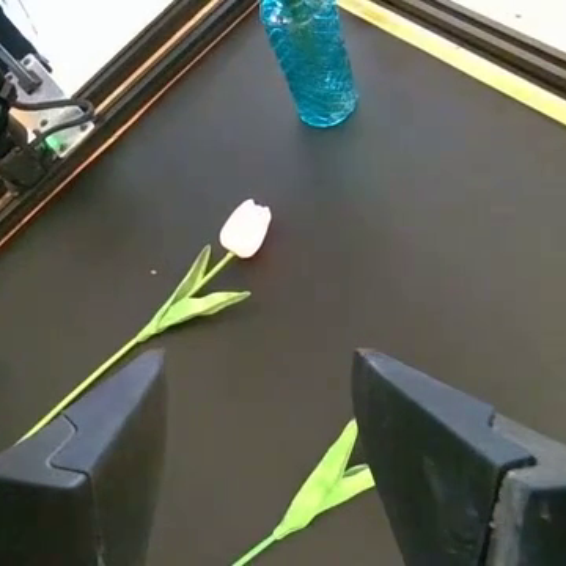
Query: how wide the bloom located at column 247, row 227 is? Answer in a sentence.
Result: The bloom located at column 247, row 227 has a width of 3.3 cm.
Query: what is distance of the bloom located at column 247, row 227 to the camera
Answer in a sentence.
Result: From the lens, the bloom located at column 247, row 227 is about 41.5 cm away.
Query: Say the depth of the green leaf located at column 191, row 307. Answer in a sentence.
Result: In camera coordinates, the green leaf located at column 191, row 307 has a depth of 41.8 cm.
